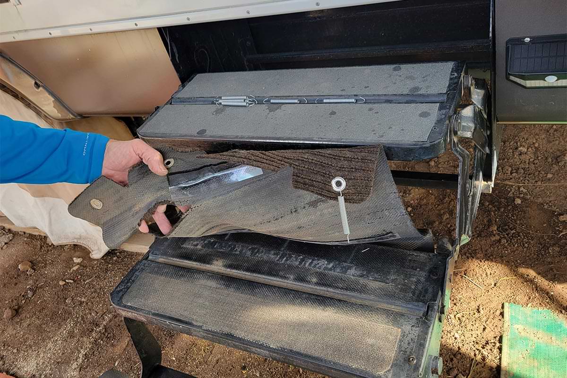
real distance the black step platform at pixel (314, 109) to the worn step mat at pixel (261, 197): 18 cm
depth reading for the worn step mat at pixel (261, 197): 100 cm
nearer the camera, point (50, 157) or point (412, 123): Point (412, 123)
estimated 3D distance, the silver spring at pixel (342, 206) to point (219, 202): 24 cm
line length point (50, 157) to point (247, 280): 42 cm
